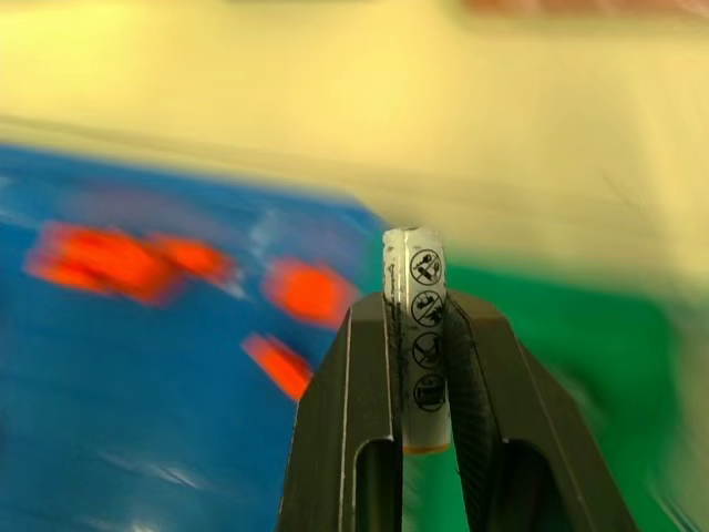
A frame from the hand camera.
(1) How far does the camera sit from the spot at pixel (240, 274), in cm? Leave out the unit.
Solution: 23.1
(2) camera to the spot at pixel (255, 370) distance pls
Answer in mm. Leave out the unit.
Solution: 212
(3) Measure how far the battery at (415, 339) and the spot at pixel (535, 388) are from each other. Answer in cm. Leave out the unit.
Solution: 2.8
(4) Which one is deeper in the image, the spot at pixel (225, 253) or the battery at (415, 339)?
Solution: spot at pixel (225, 253)
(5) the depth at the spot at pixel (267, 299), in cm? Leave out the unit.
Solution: 22.5
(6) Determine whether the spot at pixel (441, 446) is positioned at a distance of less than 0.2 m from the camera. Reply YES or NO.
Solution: YES
